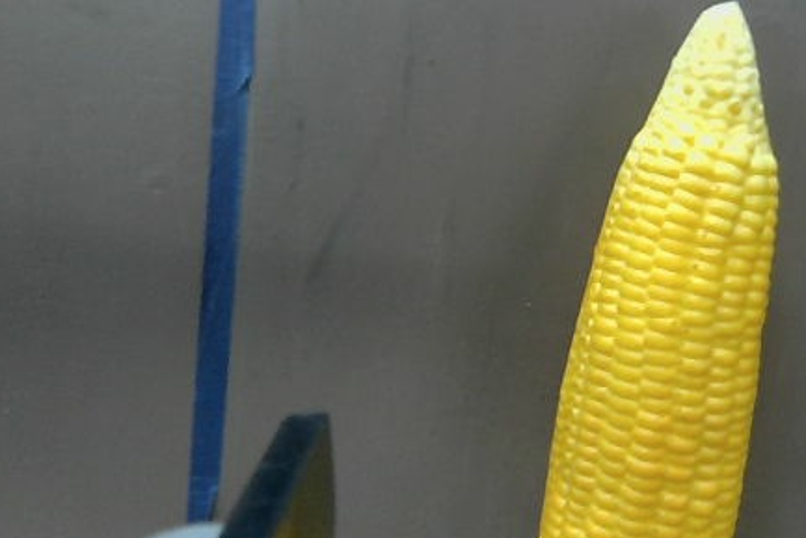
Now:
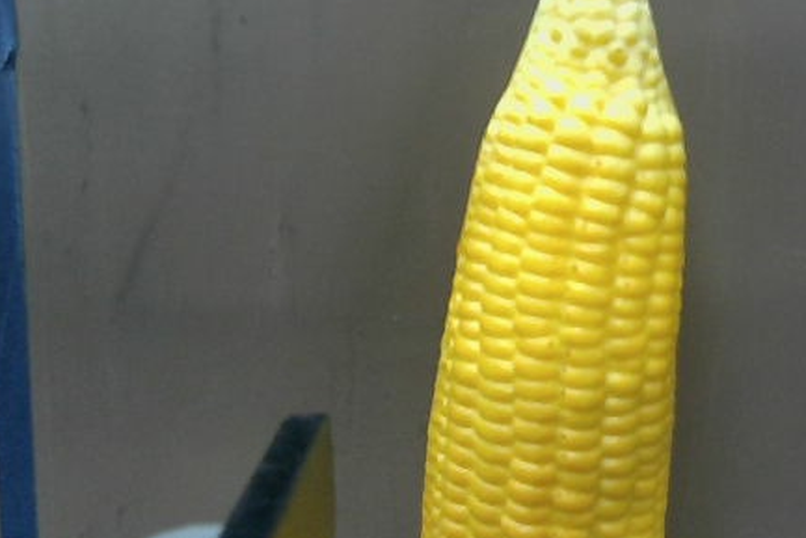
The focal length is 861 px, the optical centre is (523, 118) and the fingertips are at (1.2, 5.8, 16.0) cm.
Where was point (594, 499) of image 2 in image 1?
[697, 445]
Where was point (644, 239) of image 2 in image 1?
[748, 247]
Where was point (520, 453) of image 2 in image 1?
[644, 406]
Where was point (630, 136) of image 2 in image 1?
[741, 169]
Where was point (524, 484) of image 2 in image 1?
[646, 430]
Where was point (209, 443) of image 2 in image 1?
[370, 401]
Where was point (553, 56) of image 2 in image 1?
[685, 105]
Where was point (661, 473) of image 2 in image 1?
[746, 433]
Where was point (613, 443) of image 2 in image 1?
[714, 403]
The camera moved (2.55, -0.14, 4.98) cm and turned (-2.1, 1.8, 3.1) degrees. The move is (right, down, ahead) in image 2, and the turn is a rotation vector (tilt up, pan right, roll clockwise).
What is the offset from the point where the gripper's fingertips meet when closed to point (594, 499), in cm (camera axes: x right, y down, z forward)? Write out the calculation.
Match in image 1: (697, 445)
Lens distortion: small
Corrected for the turn = (697, 445) rotated by (2.1, -1.8, -3.1) degrees = (683, 399)
Shift in y = 399 - 499 = -100 px
Pixels from centre = 399 - 118 = 281 px
Depth = (focal length * move down - pixels from centre * move ahead) / shift = (861 * (-0.14) - 281 * 4.98) / (-100) = (-120.54 - 1399.38) / (-100) = -1519.92 / (-100) = 15.2 cm
Right of the camera = (x - centre x) * depth / focal length = (594 - 523) * 15.2 / 861 = 1.3 cm
Down from the camera = (y - centre y) * depth / focal length = (499 - 118) * 15.2 / 861 = 6.7 cm
Offset = (right, down, depth) - fingertips = (1.3, 6.7, 15.2) - (1.2, 5.8, 16.0) = (0.1, 0.9, -0.8) cm
Is that point where the fingertips would close? yes
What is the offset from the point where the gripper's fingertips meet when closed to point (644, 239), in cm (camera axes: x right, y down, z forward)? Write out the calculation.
Match in image 1: (748, 247)
Lens distortion: small
Corrected for the turn = (748, 247) rotated by (2.1, -1.8, -3.1) degrees = (724, 203)
Shift in x = 724 - 644 = 80 px
Pixels from centre = 724 - 523 = 201 px
Depth = (focal length * move right - pixels from centre * move ahead) / shift = (861 * 2.55 - 201 * 4.98) / 80 = (2195.55 - 1000.98) / 80 = 1194.57 / 80 = 14.9 cm
Right of the camera = (x - centre x) * depth / focal length = (644 - 523) * 14.9 / 861 = 2.1 cm
Down from the camera = (y - centre y) * depth / focal length = (239 - 118) * 14.9 / 861 = 2.1 cm
Offset = (right, down, depth) - fingertips = (2.1, 2.1, 14.9) - (1.2, 5.8, 16.0) = (0.9, -3.7, -1.1) cm
Is that point where the fingertips would close? no
